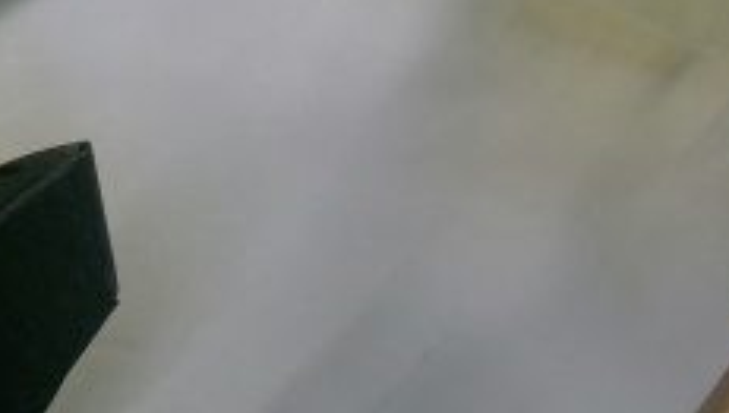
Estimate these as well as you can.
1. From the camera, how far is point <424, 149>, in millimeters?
165 mm.
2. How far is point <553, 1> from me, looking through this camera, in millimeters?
186 mm.
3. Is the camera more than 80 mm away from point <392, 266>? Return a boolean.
true
